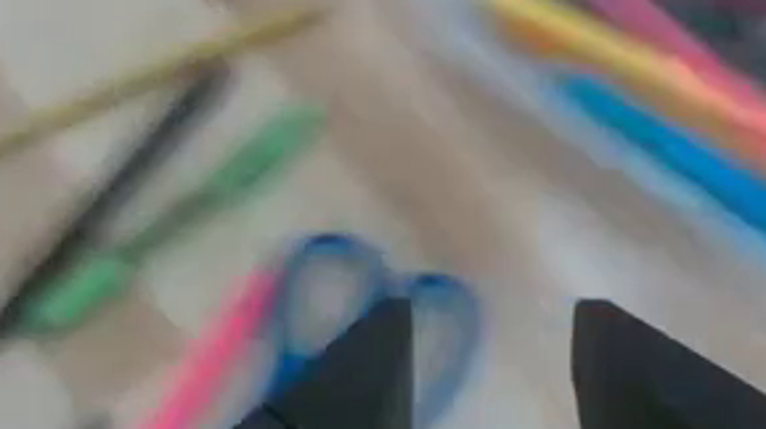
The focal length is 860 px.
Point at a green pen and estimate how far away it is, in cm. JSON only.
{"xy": [284, 139], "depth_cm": 32.8}
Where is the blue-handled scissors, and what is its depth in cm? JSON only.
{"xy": [337, 276], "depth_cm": 31.6}
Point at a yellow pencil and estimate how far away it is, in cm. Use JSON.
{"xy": [284, 22], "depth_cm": 34.7}
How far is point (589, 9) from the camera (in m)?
0.330
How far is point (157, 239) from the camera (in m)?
0.325
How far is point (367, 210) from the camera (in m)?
0.322
